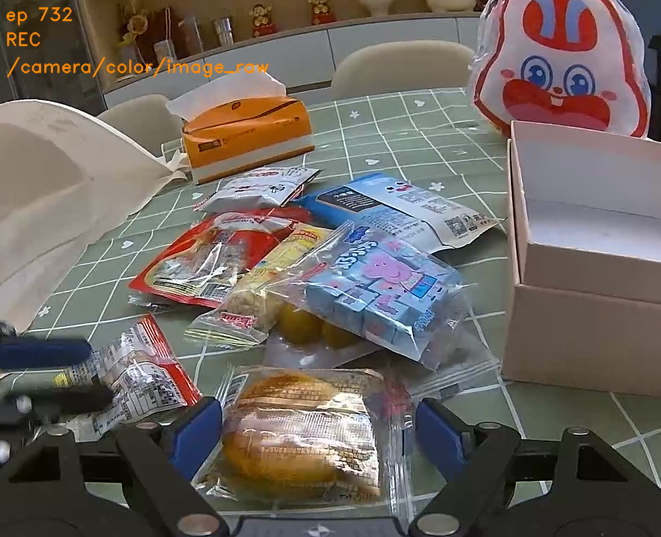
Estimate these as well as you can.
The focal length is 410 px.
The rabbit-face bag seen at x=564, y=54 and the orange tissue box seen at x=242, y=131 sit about 373 mm from each other.
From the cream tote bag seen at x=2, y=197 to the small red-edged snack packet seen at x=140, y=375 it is 448 mm.
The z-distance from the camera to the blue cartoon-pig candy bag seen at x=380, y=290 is 184 mm.
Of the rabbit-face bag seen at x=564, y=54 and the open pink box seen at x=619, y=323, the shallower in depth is the open pink box.
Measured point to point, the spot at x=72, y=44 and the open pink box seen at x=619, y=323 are 1800 mm apart.
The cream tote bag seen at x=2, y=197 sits 410 mm from the camera.
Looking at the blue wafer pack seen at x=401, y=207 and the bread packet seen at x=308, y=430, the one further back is the blue wafer pack.
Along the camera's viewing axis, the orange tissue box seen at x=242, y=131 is 456 mm out.
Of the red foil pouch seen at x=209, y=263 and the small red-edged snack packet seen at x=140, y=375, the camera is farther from the red foil pouch.
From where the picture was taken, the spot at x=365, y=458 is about 115 mm away.
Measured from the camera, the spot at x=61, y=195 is 454 mm away.
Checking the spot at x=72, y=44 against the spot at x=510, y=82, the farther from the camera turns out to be the spot at x=72, y=44.
